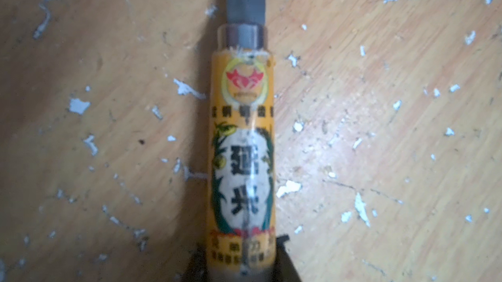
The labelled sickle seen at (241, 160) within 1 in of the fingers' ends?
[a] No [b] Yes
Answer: [a]
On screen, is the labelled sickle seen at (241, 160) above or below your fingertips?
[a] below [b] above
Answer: [b]
